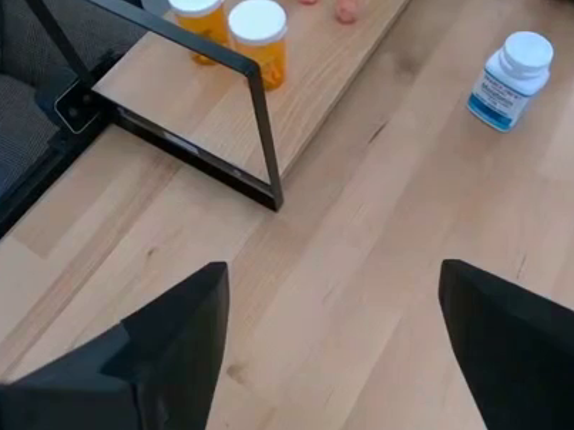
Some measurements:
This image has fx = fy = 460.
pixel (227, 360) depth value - 36 centimeters
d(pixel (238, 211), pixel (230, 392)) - 15 centimeters
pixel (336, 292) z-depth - 38 centimeters
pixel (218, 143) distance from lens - 39 centimeters
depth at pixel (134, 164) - 44 centimeters
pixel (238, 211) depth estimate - 42 centimeters
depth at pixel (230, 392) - 35 centimeters
